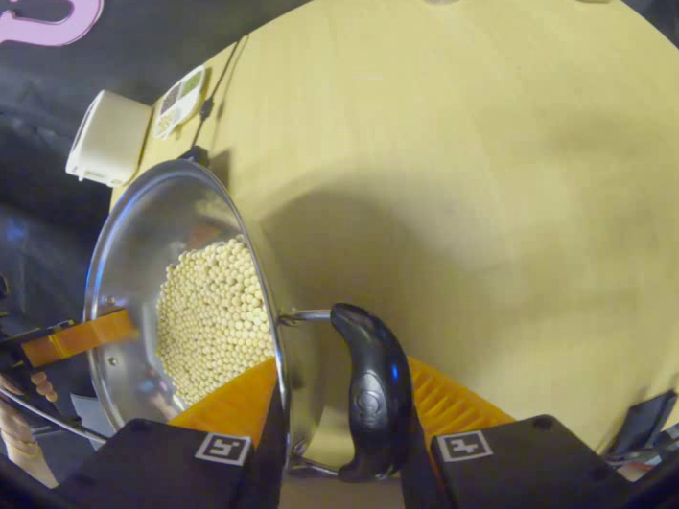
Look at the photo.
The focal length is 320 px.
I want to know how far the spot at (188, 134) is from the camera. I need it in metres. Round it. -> It's about 0.49 metres away.
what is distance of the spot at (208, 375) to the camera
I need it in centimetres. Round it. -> 23 centimetres from the camera.
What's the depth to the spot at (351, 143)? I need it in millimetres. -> That's 309 millimetres.
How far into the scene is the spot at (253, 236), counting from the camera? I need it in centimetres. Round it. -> About 13 centimetres from the camera.
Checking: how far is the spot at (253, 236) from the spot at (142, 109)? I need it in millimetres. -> I'd say 754 millimetres.
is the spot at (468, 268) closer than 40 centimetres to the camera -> yep
